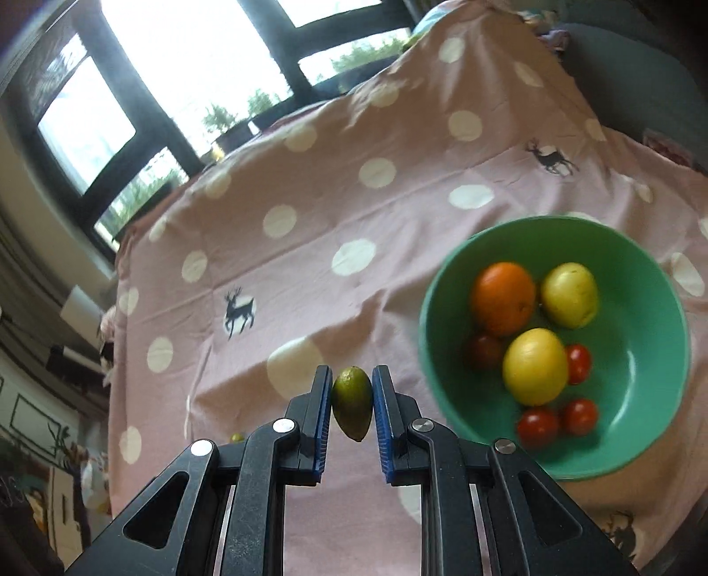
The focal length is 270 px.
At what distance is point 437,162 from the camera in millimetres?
419

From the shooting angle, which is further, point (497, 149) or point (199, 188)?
point (199, 188)

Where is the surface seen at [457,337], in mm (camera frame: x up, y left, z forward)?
(-28, -86, 210)

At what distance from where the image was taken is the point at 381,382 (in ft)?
0.336

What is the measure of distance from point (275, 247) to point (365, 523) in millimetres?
421

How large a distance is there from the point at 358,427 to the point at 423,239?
0.918 feet

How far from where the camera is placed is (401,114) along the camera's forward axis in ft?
1.426

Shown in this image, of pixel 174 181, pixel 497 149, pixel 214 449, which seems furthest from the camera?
pixel 174 181

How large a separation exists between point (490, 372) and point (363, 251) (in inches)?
9.52

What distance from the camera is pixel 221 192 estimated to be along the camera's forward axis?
0.489 meters

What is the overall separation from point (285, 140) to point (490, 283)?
0.491m

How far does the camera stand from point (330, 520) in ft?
0.571

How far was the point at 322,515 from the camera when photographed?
0.180 meters

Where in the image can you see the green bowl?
[654, 367]

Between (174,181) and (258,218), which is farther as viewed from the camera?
(174,181)

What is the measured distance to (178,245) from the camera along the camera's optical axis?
49.5 centimetres

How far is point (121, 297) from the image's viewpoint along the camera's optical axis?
1.512 feet

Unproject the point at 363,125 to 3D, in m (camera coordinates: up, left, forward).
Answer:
(0.352, -0.023, 0.458)
